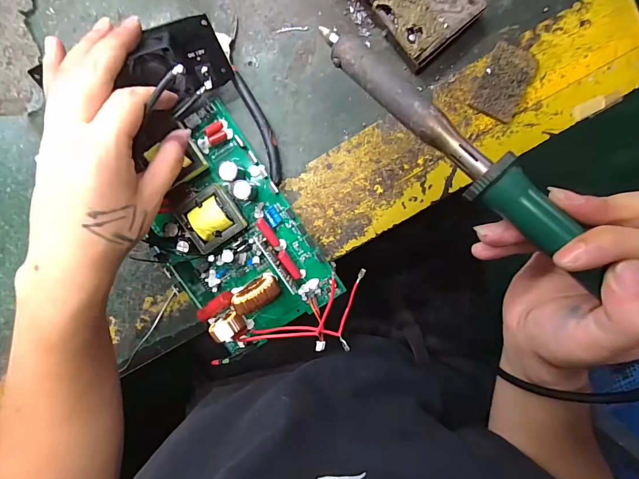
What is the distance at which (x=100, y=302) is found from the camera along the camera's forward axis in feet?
0.79

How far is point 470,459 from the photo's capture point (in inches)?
9.95

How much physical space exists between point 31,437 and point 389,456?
0.25 meters

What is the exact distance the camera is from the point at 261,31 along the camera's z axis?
313 millimetres

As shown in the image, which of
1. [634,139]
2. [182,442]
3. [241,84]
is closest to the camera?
[182,442]

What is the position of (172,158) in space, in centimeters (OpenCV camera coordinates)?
(-10.7, -5.8, 25.7)

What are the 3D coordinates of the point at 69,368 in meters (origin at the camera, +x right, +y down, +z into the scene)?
(-0.168, 0.087, 0.233)

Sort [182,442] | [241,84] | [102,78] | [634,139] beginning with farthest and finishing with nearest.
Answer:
[634,139] → [241,84] → [182,442] → [102,78]

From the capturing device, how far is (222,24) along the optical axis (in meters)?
0.31

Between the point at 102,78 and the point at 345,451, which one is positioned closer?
the point at 102,78

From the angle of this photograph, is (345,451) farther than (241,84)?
No

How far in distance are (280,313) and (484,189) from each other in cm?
22.0

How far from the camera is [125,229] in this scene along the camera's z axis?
234 millimetres

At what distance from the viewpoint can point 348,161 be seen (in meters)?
0.33

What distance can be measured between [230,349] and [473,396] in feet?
0.82

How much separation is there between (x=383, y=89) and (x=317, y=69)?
0.404ft

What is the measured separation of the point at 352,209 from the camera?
333 mm

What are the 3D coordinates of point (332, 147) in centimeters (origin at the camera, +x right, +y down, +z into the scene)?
(1.1, -8.4, 32.8)

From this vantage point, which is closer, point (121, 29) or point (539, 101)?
point (121, 29)

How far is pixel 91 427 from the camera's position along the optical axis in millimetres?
249

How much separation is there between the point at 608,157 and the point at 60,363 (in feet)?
5.25

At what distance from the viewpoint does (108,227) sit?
0.23m

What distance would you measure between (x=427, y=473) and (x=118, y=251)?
0.864 feet
